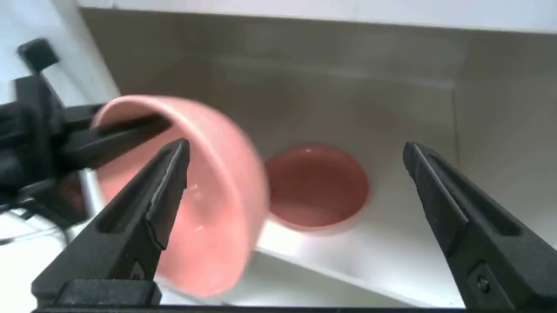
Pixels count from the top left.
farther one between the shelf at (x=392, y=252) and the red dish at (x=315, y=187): The red dish.
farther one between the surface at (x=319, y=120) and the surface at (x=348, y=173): The surface at (x=319, y=120).
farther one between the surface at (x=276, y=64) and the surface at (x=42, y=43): The surface at (x=276, y=64).
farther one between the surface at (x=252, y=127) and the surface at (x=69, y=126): The surface at (x=252, y=127).
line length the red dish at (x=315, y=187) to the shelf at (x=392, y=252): 14 cm.
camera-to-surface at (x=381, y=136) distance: 55 cm.
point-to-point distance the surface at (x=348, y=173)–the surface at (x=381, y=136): 14 cm.
